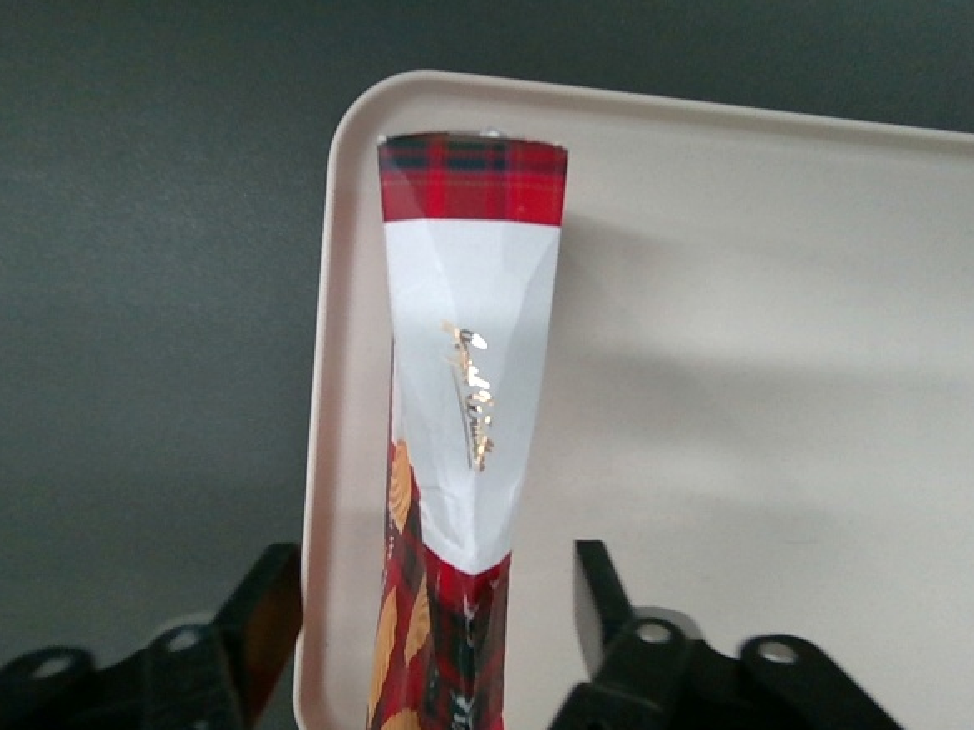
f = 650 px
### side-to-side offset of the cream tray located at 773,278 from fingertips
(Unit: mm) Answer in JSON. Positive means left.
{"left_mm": -125}

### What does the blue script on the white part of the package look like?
The script on the white part is shiny gold, not blue.

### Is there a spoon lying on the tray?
No, there isn't.

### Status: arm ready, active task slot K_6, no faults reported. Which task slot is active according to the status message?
Slot K_6

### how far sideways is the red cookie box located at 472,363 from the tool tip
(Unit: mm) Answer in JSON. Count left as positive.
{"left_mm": -11}

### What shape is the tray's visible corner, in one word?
Rounded

